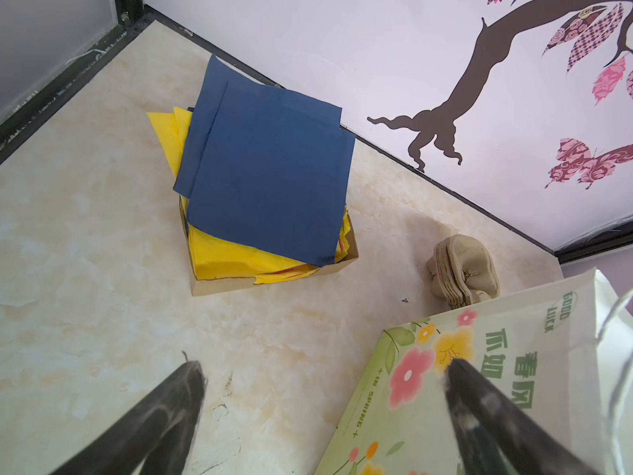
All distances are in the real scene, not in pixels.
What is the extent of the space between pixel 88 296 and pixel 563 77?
2.476ft

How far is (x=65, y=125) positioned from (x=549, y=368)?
51.3 centimetres

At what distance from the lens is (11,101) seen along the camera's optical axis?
0.336m

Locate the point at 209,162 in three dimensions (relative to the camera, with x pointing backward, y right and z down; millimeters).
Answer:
(-313, -126, -84)

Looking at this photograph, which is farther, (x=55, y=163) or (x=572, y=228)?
(x=572, y=228)

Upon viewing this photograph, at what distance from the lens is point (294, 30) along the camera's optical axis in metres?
0.448

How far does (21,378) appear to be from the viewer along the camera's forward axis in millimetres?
232

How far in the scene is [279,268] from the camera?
33.8 cm

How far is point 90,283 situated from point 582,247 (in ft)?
3.666

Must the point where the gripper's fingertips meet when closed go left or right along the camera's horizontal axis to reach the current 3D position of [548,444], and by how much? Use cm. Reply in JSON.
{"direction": "right", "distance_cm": 5.1}

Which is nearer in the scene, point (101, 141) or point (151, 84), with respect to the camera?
point (101, 141)

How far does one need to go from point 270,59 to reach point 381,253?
398mm

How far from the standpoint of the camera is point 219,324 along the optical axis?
312mm

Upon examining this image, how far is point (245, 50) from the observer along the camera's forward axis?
1.595ft

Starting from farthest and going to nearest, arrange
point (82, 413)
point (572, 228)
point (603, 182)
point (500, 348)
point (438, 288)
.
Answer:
point (572, 228) > point (603, 182) > point (438, 288) > point (82, 413) > point (500, 348)

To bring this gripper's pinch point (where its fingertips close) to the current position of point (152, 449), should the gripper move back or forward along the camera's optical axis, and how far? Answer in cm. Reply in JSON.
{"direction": "back", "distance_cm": 1.9}

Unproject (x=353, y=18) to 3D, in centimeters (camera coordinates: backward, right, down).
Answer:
(-42.4, 6.1, -33.9)

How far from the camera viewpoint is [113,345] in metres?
0.265

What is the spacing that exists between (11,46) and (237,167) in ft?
0.954

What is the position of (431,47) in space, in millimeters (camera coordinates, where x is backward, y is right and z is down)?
(-440, 199, -307)

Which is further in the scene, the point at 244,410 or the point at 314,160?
the point at 314,160

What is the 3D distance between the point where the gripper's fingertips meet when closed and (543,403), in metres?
0.155

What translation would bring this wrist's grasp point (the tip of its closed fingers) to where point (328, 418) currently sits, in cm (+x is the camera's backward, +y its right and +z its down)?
(-23.2, 1.4, 15.6)

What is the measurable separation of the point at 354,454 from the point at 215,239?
0.842ft

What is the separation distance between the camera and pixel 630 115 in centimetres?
47.7

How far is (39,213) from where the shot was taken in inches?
10.87

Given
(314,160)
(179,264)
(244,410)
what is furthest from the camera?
(314,160)
